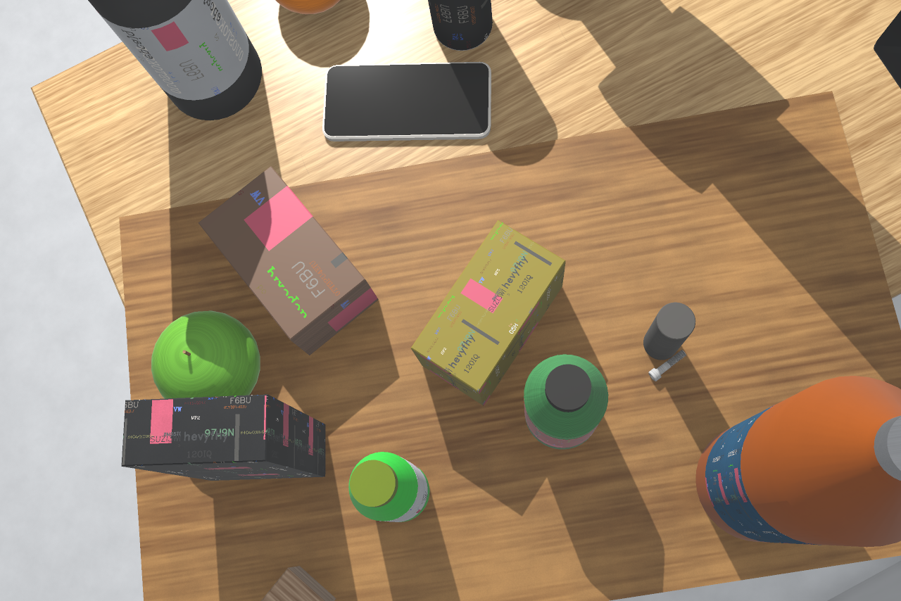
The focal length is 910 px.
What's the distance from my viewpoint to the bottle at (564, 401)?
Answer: 0.595 metres
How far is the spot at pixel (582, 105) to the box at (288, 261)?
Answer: 0.288 metres
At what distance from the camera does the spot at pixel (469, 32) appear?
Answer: 0.781 metres
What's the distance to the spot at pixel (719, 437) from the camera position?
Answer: 0.678 metres
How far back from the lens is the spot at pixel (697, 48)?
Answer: 0.794 metres
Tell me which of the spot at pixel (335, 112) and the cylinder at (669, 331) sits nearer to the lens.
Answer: The cylinder at (669, 331)
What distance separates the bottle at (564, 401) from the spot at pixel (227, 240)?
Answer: 0.299 metres
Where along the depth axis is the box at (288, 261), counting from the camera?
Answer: 0.708 metres
